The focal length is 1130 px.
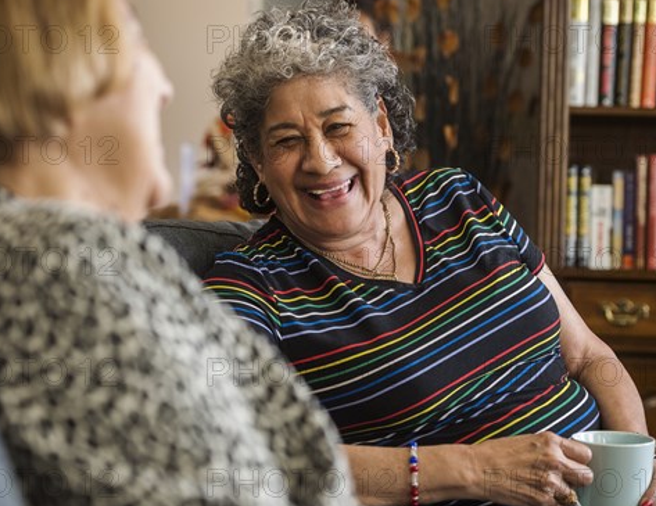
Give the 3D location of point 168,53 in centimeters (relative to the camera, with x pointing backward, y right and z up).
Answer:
(-492, -70, 87)

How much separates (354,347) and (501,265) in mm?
308

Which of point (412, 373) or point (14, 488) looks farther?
point (412, 373)

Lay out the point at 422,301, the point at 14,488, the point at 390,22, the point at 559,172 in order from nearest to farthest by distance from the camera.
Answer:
the point at 14,488, the point at 422,301, the point at 559,172, the point at 390,22

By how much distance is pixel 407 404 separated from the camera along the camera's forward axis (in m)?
1.60

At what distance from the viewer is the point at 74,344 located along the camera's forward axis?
0.80m

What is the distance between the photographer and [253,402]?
0.95 meters

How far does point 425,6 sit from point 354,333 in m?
1.93

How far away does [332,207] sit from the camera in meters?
1.76

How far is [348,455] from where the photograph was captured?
59.4 inches

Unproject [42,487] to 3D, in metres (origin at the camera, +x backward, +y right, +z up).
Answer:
(-0.81, -0.20, -0.17)

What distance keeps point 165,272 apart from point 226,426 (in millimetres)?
130

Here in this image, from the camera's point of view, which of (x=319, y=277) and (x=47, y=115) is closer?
(x=47, y=115)

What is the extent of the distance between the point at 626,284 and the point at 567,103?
0.48m

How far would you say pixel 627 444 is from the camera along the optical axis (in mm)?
1416

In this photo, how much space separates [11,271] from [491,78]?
2582 mm

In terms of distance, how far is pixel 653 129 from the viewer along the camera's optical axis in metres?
3.12

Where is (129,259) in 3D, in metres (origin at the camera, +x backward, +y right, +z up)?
(-0.84, -0.15, -0.01)

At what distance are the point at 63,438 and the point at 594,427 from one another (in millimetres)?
1159

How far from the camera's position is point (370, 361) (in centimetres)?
161

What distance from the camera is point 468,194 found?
188 cm

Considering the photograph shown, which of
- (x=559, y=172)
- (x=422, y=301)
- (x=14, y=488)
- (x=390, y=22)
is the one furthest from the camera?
(x=390, y=22)

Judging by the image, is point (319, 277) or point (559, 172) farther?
point (559, 172)
